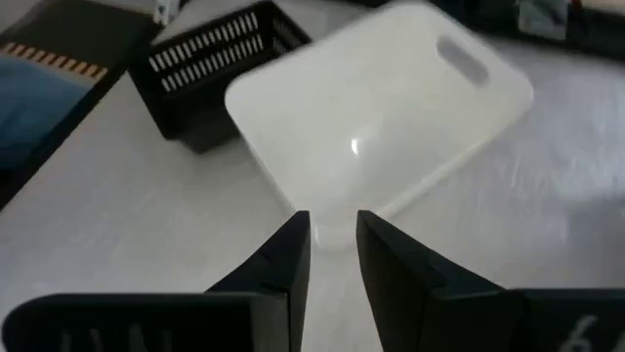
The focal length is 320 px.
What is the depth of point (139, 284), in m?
0.248
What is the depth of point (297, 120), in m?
0.264
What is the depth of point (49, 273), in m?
0.255
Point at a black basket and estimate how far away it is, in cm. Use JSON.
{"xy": [183, 73], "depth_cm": 32.3}
